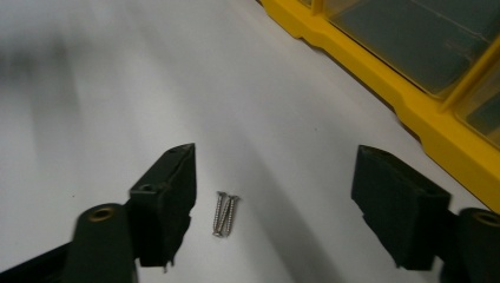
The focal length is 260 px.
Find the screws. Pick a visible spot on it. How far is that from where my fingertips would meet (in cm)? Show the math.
Where the fingertips would meet: at (270, 156), depth: about 11.2 cm
Screws: at (225, 214), depth: about 16.3 cm
Forward = object depth - fingertip depth = 16.3 - 11.2 = 5.1 cm
Right of the fingertips: about -2.4 cm
Down from the fingertips: about 3.9 cm
Total distance = sqrt(forward^2 + right^2 + down^2) = sqrt(5.1^2 + (-2.4)^2 + 3.9^2) = 6.9 cm
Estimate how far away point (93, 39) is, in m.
0.284
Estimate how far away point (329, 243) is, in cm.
14.6
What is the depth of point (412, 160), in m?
0.163
